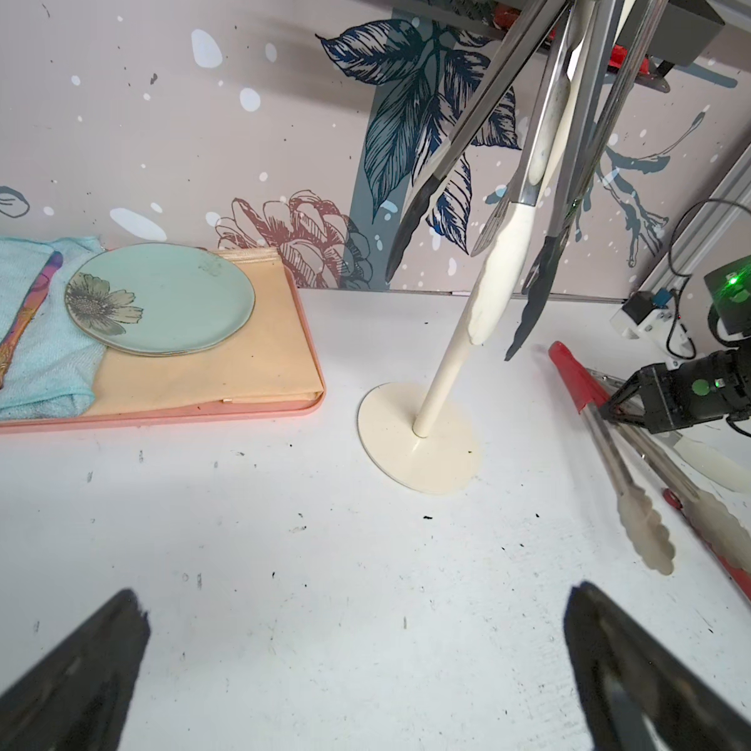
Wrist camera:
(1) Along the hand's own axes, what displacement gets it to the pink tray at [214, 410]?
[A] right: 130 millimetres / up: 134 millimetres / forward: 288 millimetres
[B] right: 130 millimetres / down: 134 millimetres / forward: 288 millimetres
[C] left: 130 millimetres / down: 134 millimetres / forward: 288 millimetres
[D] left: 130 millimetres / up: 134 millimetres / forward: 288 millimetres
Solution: [C]
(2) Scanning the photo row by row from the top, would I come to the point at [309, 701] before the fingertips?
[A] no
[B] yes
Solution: [A]
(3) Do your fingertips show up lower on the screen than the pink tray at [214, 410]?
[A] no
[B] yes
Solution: [B]
